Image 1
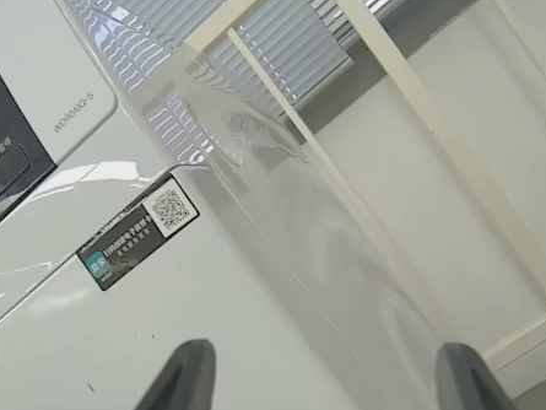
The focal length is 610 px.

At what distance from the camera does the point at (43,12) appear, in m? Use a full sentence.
The point at (43,12) has a depth from the camera of 0.303 metres.

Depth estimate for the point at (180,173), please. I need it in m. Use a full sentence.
The estimated depth of the point at (180,173) from the camera is 0.279 metres.

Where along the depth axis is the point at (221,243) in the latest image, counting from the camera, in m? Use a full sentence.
From where the picture was taken, the point at (221,243) in the latest image is about 0.273 metres away.

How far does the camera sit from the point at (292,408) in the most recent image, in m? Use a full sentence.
The distance from the camera to the point at (292,408) in the most recent image is 0.272 metres.

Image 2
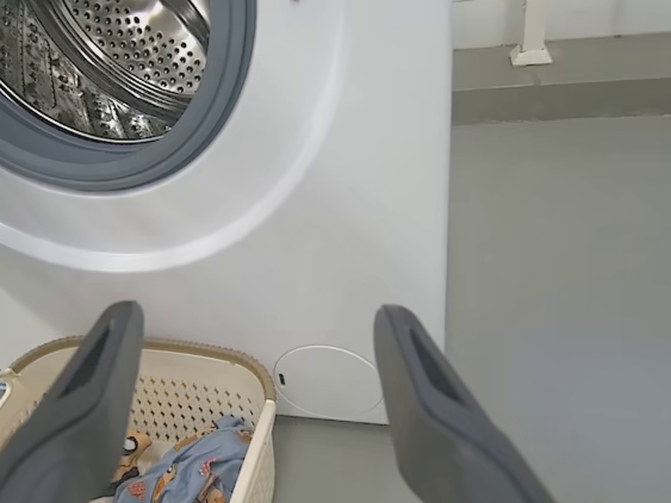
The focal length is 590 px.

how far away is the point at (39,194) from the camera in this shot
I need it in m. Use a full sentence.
In camera coordinates, the point at (39,194) has a depth of 0.500 metres.

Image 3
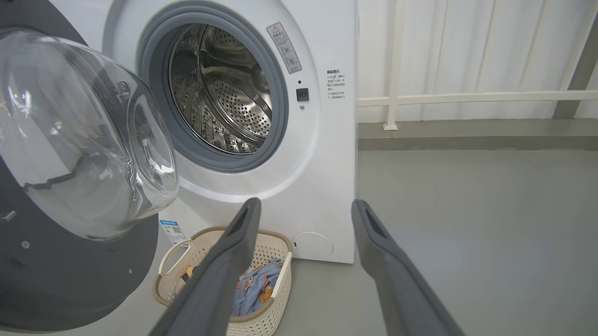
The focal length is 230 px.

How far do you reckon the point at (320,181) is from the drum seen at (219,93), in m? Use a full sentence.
The distance from the point at (320,181) to the drum seen at (219,93) is 0.518 metres.

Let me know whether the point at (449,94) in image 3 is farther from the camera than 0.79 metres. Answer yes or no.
yes

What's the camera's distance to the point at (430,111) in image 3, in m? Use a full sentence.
The z-distance from the camera to the point at (430,111) in image 3 is 1.249 metres.

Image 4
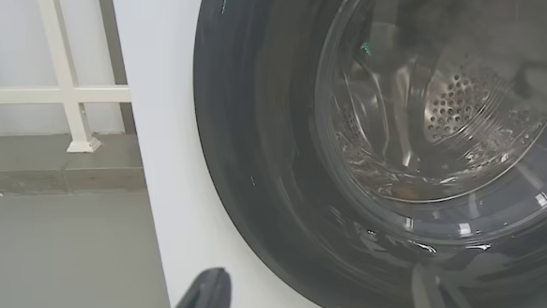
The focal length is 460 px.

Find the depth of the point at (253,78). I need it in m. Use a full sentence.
The estimated depth of the point at (253,78) from the camera is 0.362 metres.

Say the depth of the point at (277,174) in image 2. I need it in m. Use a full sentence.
The distance from the camera to the point at (277,174) in image 2 comes out to 0.456 metres.

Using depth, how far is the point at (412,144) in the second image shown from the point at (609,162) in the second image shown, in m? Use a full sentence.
The point at (609,162) in the second image shown lies at a distance from the point at (412,144) in the second image shown of about 0.748 metres.

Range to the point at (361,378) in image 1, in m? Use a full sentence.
The distance between the lens and the point at (361,378) in image 1 is 0.298 metres.

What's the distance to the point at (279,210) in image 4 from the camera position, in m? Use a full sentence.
The z-distance from the camera to the point at (279,210) in image 4 is 0.404 metres.

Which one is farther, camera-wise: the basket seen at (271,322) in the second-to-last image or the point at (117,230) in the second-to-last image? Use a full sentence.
Between the basket seen at (271,322) in the second-to-last image and the point at (117,230) in the second-to-last image, the greater distance from the camera belongs to the basket seen at (271,322) in the second-to-last image.

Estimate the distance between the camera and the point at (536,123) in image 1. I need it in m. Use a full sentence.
The depth of the point at (536,123) in image 1 is 1.047 metres.

